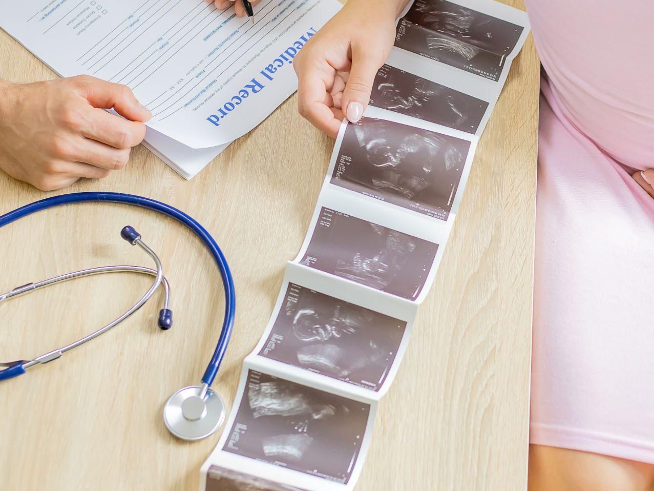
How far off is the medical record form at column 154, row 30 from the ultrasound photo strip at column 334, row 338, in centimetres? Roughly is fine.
34
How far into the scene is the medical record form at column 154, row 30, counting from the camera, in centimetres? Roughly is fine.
100
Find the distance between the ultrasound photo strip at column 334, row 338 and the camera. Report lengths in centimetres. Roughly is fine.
86
